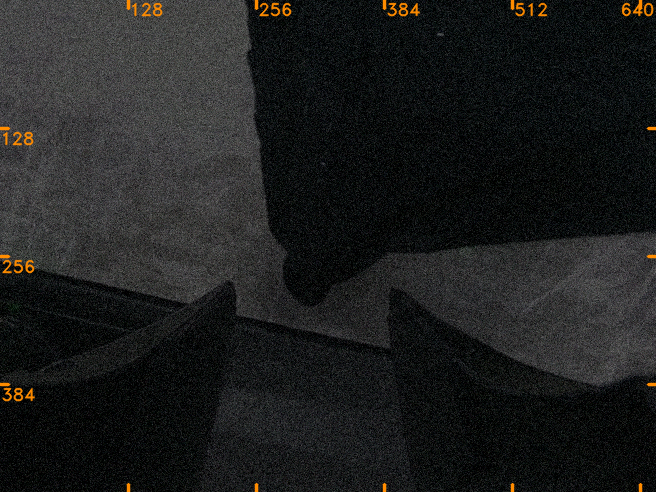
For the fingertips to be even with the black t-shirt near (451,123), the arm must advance 4.2 cm.
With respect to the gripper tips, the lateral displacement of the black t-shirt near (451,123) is 4.9 cm to the right.
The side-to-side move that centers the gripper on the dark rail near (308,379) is 0.3 cm to the left.
